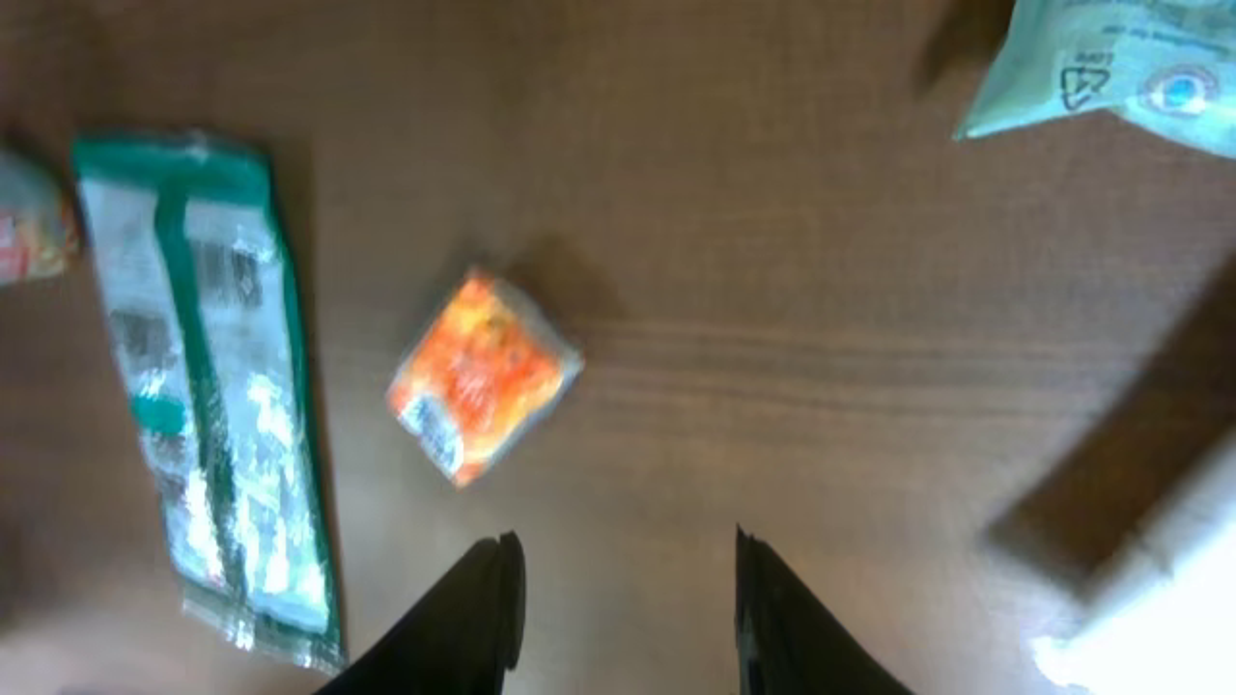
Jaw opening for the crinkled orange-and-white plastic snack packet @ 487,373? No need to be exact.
It measures about 73 millimeters.

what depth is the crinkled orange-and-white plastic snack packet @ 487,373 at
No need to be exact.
About 241 millimeters from the camera.

